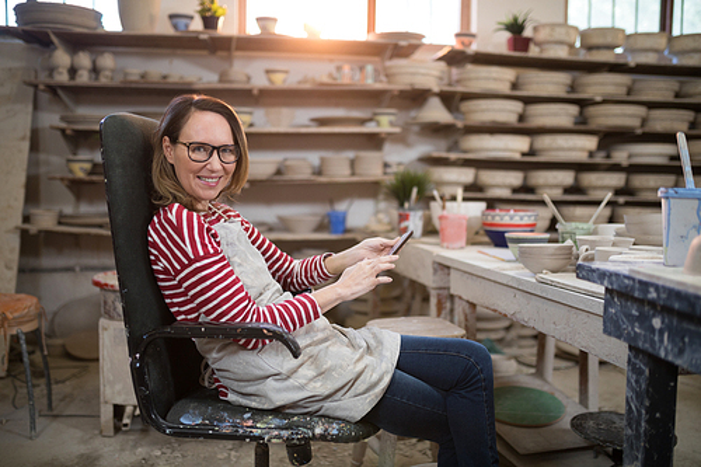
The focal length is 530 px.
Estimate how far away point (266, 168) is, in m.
3.645
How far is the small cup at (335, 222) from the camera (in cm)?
382.0
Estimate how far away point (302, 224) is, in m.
3.807
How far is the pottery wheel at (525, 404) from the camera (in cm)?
226.8
